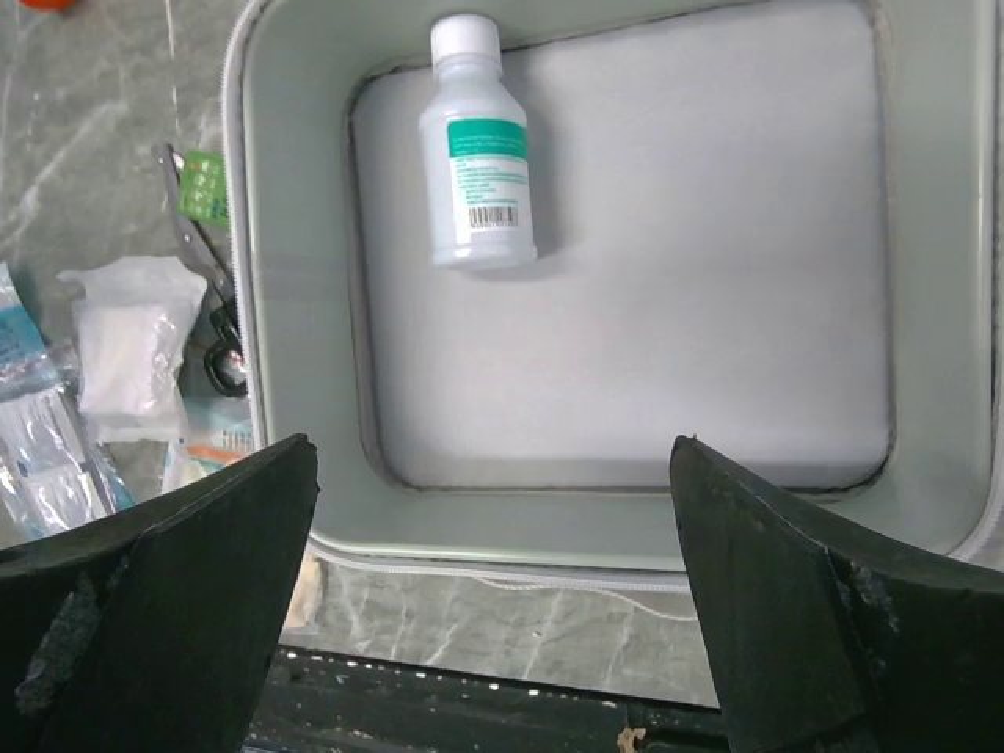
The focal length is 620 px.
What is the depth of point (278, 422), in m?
0.245
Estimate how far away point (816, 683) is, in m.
0.076
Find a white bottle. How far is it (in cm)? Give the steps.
Location: (472, 126)
Edges: (422, 145), (524, 138)
Size in pixels = sqrt((524 - 422)^2 + (145 - 138)^2) = 102 px
True size ≈ 4.2 cm
Depth = focal length * true size / size in pixels = 620 * 4.2 / 102 = 25.5 cm
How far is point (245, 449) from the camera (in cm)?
33.3
